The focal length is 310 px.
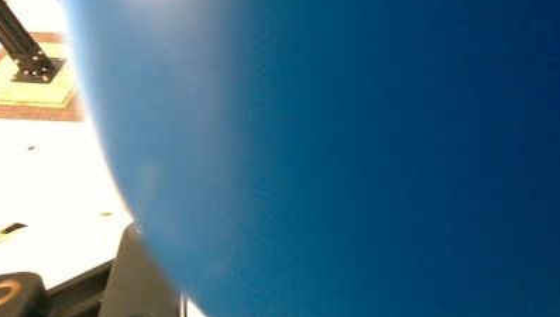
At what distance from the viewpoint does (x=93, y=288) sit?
66mm

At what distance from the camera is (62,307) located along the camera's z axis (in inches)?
2.48

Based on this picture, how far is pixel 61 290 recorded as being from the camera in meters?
0.065

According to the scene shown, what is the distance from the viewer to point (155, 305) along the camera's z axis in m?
0.055

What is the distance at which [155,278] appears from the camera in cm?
6.1

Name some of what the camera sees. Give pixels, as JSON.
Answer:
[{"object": "bottle", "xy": [370, 161]}]
